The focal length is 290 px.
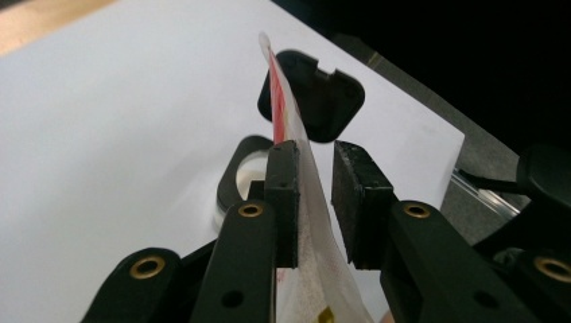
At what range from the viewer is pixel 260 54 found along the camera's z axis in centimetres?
40.8

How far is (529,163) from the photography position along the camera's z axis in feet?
1.094

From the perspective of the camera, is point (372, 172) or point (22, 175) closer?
point (372, 172)

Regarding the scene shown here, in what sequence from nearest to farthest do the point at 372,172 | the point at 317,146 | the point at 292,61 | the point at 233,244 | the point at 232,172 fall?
1. the point at 233,244
2. the point at 372,172
3. the point at 292,61
4. the point at 232,172
5. the point at 317,146

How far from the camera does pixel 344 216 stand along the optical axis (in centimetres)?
9.3

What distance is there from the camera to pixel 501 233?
16.15 inches

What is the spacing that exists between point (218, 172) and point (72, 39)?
23.7 cm

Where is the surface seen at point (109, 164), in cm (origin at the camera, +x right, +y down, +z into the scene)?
(-17.5, 0.3, 28.8)

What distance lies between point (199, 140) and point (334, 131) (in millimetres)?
163

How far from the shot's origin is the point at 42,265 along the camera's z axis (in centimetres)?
23.7

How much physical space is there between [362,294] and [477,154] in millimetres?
1359

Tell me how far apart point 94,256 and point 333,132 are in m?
0.230

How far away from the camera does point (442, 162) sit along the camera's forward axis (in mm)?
406

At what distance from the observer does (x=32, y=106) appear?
29.3 centimetres

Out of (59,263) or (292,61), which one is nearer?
(292,61)

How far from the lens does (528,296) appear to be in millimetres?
60

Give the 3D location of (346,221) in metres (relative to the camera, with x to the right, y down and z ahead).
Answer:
(0.019, 0.019, 0.091)

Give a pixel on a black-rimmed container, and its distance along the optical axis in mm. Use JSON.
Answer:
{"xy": [243, 175], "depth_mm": 240}
